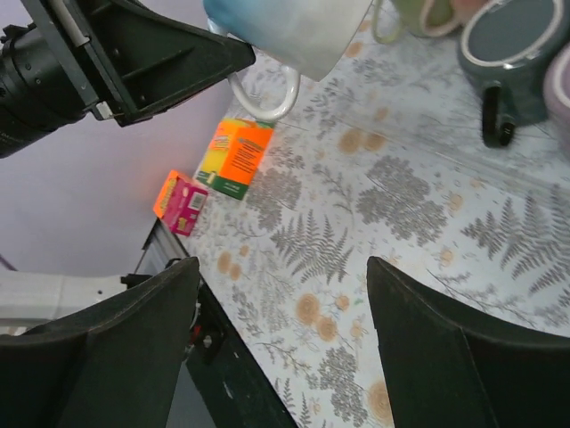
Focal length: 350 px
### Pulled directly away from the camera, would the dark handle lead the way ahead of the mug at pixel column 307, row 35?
yes

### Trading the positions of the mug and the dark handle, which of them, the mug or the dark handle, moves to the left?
the dark handle

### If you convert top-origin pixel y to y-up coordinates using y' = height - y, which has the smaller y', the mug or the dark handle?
the dark handle

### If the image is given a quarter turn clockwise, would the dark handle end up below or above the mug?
below

